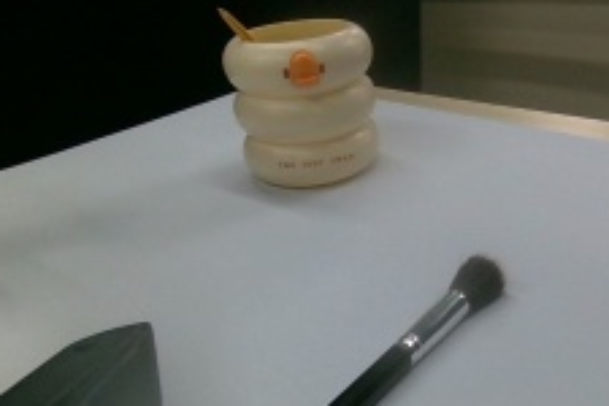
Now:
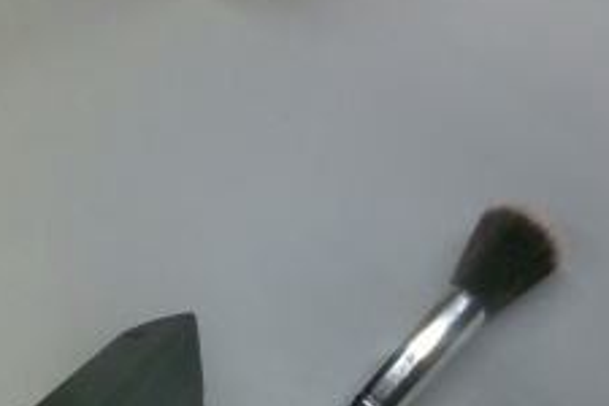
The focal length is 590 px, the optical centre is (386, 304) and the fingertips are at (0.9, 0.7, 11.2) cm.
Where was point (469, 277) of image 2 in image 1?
[463, 284]
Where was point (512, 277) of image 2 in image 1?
[483, 288]
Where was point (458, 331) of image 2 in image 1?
[453, 313]
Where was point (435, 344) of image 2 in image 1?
[441, 318]
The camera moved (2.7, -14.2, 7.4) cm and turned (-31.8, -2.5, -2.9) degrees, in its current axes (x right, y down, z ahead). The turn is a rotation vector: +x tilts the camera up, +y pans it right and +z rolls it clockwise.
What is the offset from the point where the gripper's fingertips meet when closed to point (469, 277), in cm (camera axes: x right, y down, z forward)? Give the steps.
Same point in image 1: (463, 284)
Lens distortion: small
Corrected for the turn = (463, 284) rotated by (31.8, 2.5, 2.9) degrees = (519, -86)
Shift in y = -86 − 277 = -363 px
Pixels from centre = -86 − 304 = -390 px
Depth = (focal length × move down − pixels from centre × move ahead) ÷ shift = (590 × (-14.2) − (-390) × 7.4) ÷ (-363) = (-8378 − (-2886)) ÷ (-363) = -5492 ÷ (-363) = 15.1 cm
Right of the camera = (x − centre x) × depth ÷ focal length = (469 − 386) × 15.1 ÷ 590 = 2.1 cm
Down from the camera = (y − centre y) × depth ÷ focal length = (277 − 304) × 15.1 ÷ 590 = -0.7 cm
From the fingertips = (right, down, depth) − fingertips = (2.1, -0.7, 15.1) − (0.9, 0.7, 11.2) = (1.2, -1.4, 3.9) cm
Would the fingertips close on that exact spot? no
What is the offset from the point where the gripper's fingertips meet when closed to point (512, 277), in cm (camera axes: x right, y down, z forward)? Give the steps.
Same point in image 1: (483, 288)
Lens distortion: small
Corrected for the turn = (483, 288) rotated by (31.8, 2.5, 2.9) degrees = (542, -79)
Shift in y = -79 − 277 = -356 px
Pixels from centre = -79 − 304 = -383 px
Depth = (focal length × move down − pixels from centre × move ahead) ÷ shift = (590 × (-14.2) − (-383) × 7.4) ÷ (-356) = (-8378 − (-2834.2)) ÷ (-356) = -5543.8 ÷ (-356) = 15.6 cm
Right of the camera = (x − centre x) × depth ÷ focal length = (512 − 386) × 15.6 ÷ 590 = 3.3 cm
Down from the camera = (y − centre y) × depth ÷ focal length = (277 − 304) × 15.6 ÷ 590 = -0.7 cm
From the fingertips = (right, down, depth) − fingertips = (3.3, -0.7, 15.6) − (0.9, 0.7, 11.2) = (2.4, -1.4, 4.4) cm
Would the fingertips close on that exact spot? no
